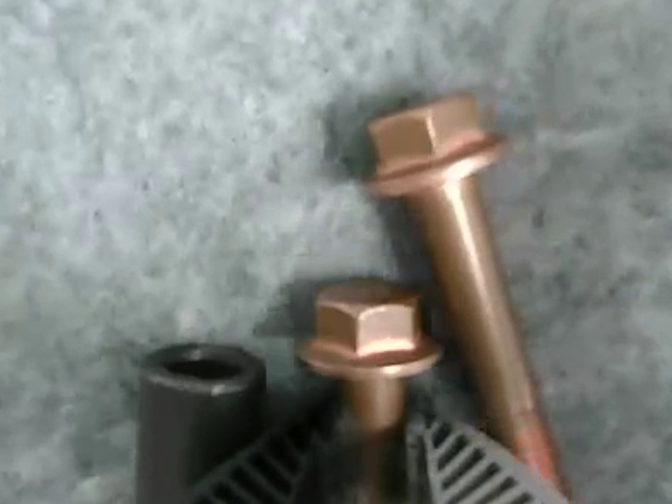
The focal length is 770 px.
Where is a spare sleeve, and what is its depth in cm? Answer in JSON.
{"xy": [191, 413], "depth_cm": 10.8}
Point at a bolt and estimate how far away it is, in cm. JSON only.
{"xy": [370, 329], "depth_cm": 10.6}
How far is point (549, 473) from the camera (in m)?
0.12
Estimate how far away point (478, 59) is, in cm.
11.0
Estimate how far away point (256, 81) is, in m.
0.11
